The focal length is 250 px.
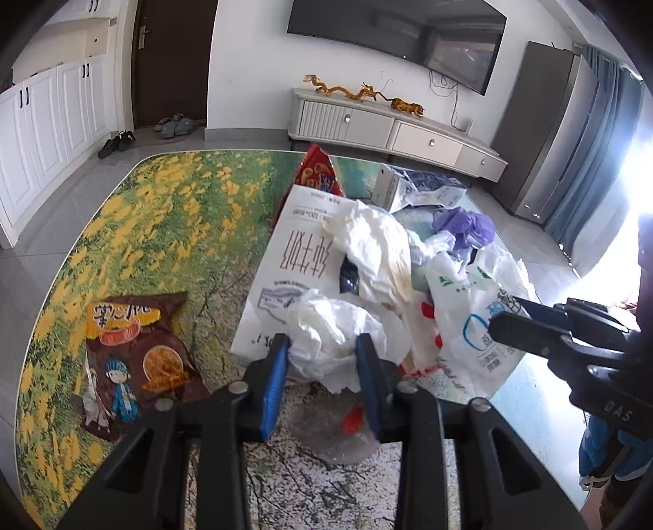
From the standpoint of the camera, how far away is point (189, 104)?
64.69 inches

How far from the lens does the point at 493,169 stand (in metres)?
1.637

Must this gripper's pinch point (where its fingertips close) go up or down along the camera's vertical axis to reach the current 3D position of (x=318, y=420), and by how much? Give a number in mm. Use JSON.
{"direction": "down", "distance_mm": 52}

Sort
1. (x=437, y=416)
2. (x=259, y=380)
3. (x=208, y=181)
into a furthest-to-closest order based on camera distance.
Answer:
(x=208, y=181), (x=259, y=380), (x=437, y=416)

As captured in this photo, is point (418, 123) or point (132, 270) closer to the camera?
point (132, 270)

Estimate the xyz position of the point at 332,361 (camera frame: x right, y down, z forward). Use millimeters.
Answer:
(4, 39, 108)

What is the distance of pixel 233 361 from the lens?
0.479ft

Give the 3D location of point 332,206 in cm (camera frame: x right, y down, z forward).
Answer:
(0.7, -4.8, 17.2)

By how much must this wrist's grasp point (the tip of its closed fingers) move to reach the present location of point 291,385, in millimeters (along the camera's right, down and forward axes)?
(-19, 33, 11)

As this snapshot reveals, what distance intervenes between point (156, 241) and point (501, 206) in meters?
2.394

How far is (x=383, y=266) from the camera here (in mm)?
148

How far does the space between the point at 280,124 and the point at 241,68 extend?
0.517 meters

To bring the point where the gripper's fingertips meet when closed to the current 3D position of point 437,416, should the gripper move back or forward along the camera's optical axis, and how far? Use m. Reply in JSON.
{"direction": "back", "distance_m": 0.069}

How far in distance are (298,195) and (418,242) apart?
0.379 feet

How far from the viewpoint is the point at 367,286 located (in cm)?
14.1

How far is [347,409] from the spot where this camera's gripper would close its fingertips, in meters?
0.051

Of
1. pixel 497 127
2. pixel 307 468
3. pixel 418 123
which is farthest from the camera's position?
pixel 497 127

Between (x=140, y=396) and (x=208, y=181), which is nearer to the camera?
(x=140, y=396)

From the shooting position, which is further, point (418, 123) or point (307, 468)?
point (418, 123)

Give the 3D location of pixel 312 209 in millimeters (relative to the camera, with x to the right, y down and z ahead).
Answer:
(-8, -45, 168)

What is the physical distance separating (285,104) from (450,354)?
5.807 ft

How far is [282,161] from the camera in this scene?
33.6 centimetres

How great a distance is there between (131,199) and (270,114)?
5.162 feet

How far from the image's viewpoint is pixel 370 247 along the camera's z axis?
0.148 metres

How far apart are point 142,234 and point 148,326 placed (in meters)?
0.132

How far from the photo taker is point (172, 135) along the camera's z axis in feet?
4.785

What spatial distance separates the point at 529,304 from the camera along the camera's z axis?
0.119 metres
